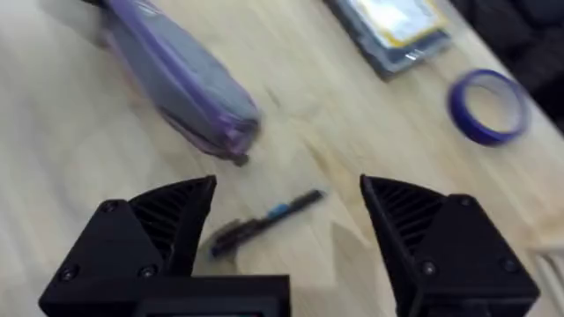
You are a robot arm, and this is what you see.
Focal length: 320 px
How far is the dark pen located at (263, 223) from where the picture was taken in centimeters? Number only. 33.4
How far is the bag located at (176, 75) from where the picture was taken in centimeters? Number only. 27.7
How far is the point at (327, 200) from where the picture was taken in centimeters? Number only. 35.6
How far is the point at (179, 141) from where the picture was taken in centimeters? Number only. 35.4
